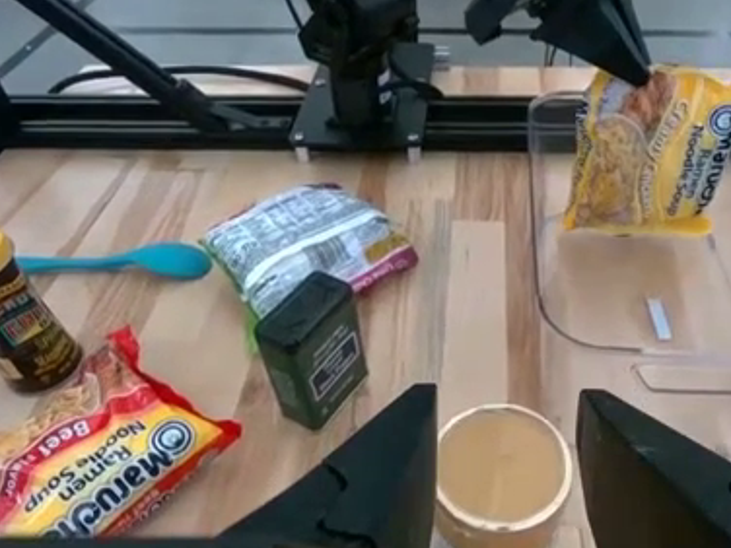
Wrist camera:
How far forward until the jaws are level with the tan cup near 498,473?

118 mm.

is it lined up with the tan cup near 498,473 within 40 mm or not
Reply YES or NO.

NO.

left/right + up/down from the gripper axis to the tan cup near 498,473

Right 8 mm, down 97 mm.

